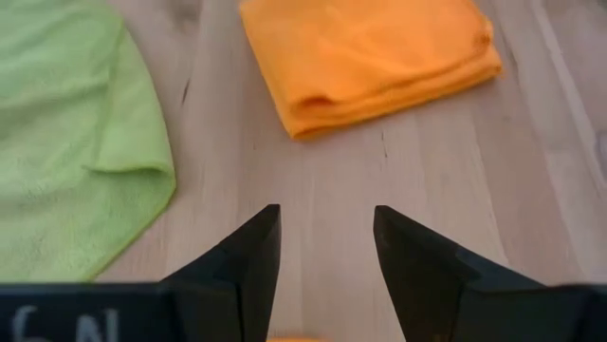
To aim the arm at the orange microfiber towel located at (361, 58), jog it 3.8 cm to the right and 5.4 cm up.
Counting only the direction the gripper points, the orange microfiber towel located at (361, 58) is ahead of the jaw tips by 17.9 cm.
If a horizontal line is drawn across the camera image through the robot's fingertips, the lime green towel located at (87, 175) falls above it.
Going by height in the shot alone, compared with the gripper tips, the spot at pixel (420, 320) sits lower.
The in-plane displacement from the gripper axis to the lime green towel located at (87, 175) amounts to 17.5 cm to the left and 2.8 cm down.
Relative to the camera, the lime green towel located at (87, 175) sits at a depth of 23.1 cm.
